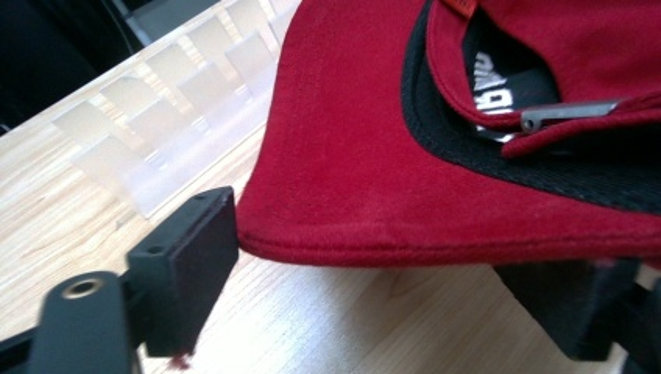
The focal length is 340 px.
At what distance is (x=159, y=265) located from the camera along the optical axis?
0.218ft

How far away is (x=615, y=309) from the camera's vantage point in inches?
2.67

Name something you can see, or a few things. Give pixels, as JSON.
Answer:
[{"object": "rack", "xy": [178, 109]}, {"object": "red brim", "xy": [406, 178]}]

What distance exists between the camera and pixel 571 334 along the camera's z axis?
2.89 inches

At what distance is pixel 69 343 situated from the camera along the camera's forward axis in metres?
0.051

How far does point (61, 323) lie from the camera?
0.178 feet
